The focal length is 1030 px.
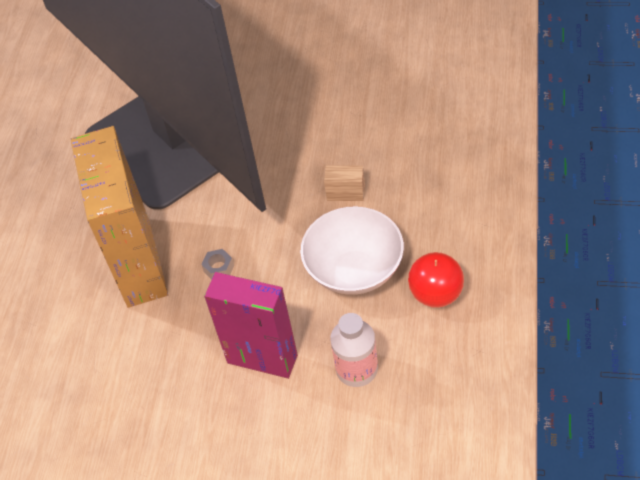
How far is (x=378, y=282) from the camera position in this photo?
136.9cm

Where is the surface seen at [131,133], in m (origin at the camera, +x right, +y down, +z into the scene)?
(-0.298, -0.168, 1.629)

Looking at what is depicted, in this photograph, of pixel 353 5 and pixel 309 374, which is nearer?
pixel 309 374

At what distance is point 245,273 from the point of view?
1.462 metres

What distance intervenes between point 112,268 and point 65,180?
0.950 ft

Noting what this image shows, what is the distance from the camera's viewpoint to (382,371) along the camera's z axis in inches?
53.09

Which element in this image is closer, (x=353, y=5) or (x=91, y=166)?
(x=91, y=166)

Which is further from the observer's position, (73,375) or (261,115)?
(261,115)

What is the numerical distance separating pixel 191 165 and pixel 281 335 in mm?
407

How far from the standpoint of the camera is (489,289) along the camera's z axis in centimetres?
140.7

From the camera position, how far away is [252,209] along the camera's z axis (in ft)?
5.015

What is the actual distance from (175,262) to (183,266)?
0.048 feet

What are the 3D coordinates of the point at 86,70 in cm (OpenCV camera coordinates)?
(-39.4, -28.6, 173.9)

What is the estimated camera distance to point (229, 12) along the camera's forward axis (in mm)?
1791

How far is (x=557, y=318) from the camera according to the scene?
2.313m

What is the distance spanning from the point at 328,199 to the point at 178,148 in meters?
0.259

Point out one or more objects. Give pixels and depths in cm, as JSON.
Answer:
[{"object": "monitor", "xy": [173, 91], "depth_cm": 138.8}, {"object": "bottle", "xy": [354, 351], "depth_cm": 127.3}]

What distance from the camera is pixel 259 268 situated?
4.804 feet
